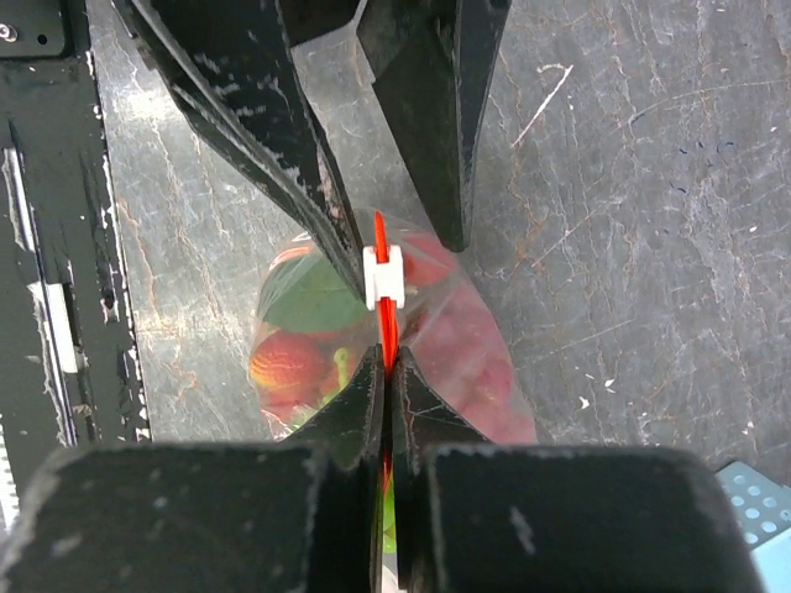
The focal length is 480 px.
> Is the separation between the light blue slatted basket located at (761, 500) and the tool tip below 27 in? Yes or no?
yes
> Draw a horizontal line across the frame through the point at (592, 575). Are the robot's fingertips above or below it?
above
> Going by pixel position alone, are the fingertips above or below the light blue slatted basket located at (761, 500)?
above
